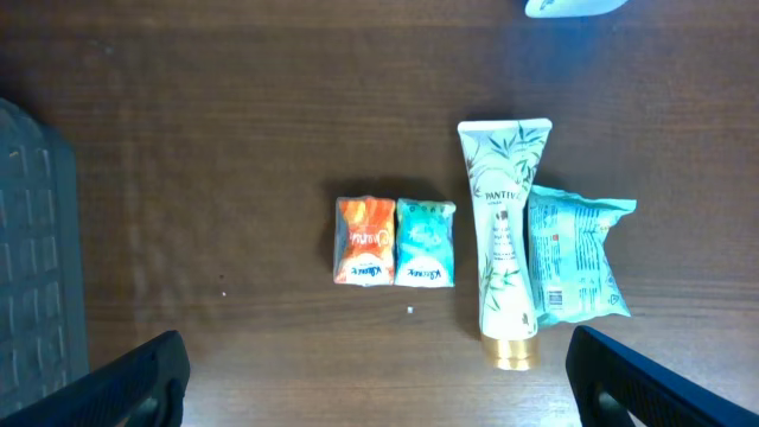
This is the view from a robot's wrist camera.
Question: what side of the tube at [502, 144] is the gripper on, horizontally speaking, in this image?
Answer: Left.

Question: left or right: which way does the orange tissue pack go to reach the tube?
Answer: Right.

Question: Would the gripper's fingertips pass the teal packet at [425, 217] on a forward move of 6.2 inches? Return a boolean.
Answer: False

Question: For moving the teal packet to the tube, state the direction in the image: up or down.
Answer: Up.

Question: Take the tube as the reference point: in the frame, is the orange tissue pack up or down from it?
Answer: Down.

